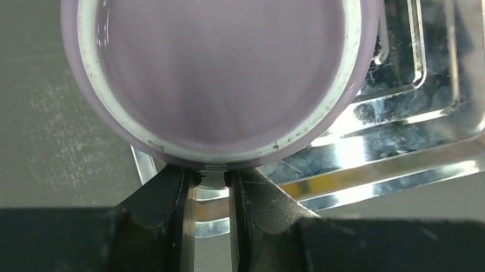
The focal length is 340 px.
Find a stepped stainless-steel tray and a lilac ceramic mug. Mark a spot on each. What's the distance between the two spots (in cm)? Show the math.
Stepped stainless-steel tray: pixel (410, 131), depth ≈ 22.6 cm
Lilac ceramic mug: pixel (219, 15), depth ≈ 8.3 cm
Gap across the image ≈ 13.8 cm
Depth gap = 22.6 − 8.3 = 14.3 cm
Straight-line distance = √(gap across the image² + depth gap²) = √(13.8² + 14.3²) = 19.9 cm
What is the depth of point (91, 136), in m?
0.218
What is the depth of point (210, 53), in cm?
8.6
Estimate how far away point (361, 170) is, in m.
0.229
